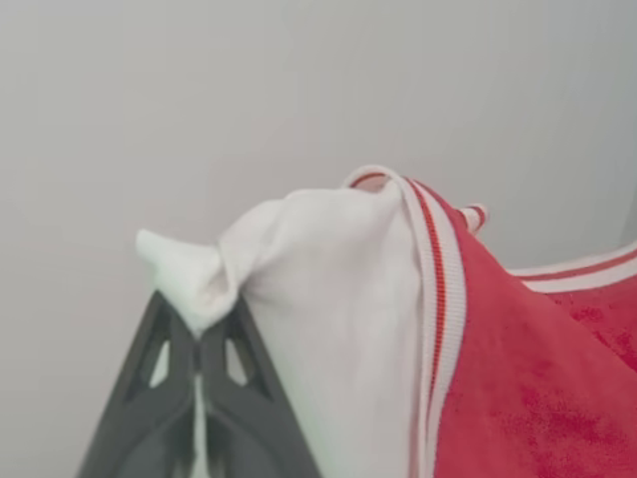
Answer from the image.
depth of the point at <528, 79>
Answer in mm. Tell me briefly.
Around 537 millimeters.
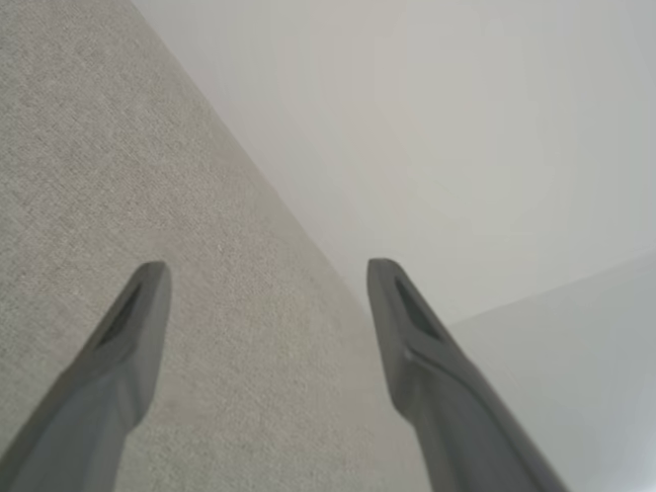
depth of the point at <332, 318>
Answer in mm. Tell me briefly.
Around 403 millimeters.
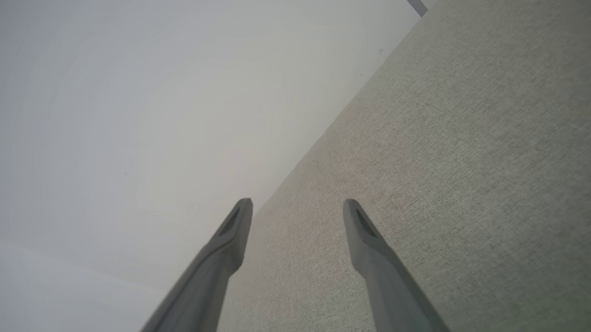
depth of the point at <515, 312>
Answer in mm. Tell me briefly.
Around 104 millimeters.
